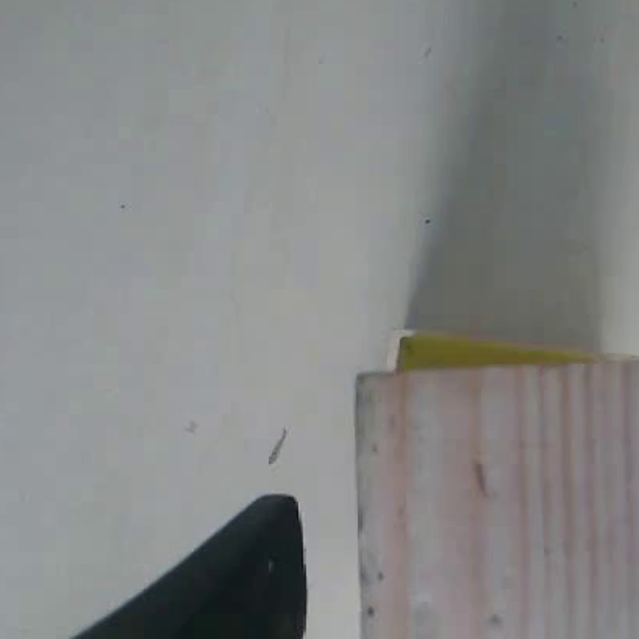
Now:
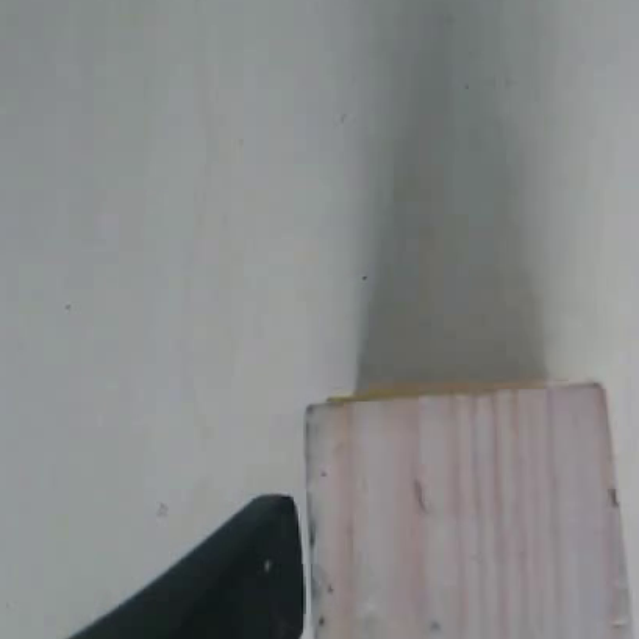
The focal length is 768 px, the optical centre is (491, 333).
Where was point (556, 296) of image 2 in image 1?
[621, 268]
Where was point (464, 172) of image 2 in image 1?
[545, 125]
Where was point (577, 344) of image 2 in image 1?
[635, 321]
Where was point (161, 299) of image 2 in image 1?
[218, 211]
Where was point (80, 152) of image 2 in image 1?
[154, 47]
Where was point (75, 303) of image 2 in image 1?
[130, 203]
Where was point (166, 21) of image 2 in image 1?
out of view
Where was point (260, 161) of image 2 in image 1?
[336, 83]
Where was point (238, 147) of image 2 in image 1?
[315, 65]
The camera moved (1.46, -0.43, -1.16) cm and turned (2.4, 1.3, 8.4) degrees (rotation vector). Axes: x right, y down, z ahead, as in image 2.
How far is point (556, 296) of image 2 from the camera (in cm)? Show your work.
Same point in image 1: (621, 268)
Lens distortion: small
With the camera's turn undone = (621, 268) rotated by (-2.4, -1.3, -8.4) degrees = (594, 283)
Shift in x = 594 - 556 = 38 px
Pixels from centre = 594 - 491 = 103 px
Depth = (focal length × move right - pixels from centre × move ahead) / shift = (768 × 1.46 - 103 × (-1.16)) / 38 = (1121.28 - (-119.48)) / 38 = 1240.76 / 38 = 32.7 cm
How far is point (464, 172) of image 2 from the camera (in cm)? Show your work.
Same point in image 1: (545, 125)
Lens distortion: small
With the camera's turn undone = (545, 125) rotated by (-2.4, -1.3, -8.4) degrees = (499, 155)
Shift in x = 499 - 464 = 35 px
Pixels from centre = 499 - 491 = 8 px
Depth = (focal length × move right - pixels from centre × move ahead) / shift = (768 × 1.46 - 8 × (-1.16)) / 35 = (1121.28 - (-9.28)) / 35 = 1130.56 / 35 = 32.3 cm
